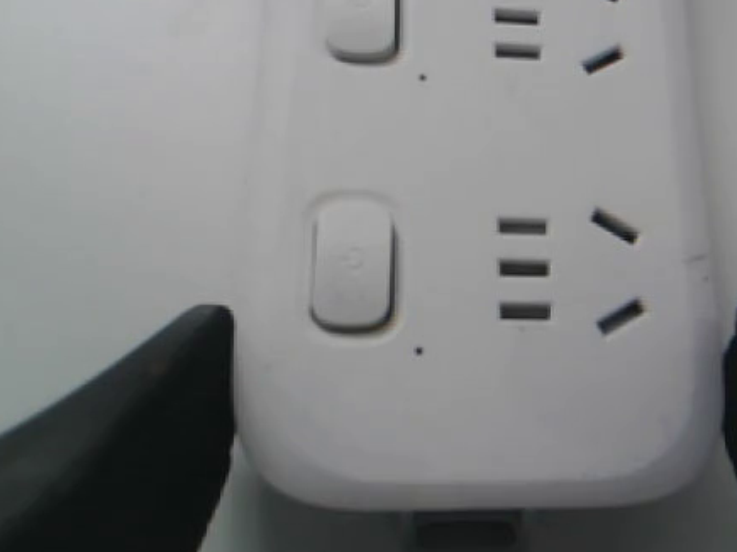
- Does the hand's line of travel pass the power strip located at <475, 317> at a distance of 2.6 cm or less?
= Yes
